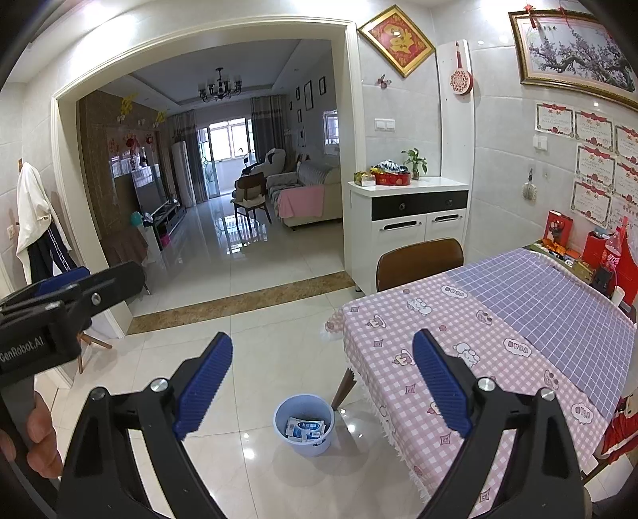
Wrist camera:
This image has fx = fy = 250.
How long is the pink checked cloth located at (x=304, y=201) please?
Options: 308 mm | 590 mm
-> 590 mm
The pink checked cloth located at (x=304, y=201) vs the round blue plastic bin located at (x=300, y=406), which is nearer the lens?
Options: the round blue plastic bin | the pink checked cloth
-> the round blue plastic bin
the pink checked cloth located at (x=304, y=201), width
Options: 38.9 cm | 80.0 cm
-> 38.9 cm
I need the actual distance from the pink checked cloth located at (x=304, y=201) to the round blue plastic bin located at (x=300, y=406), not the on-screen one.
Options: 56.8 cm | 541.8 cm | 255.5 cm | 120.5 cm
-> 255.5 cm
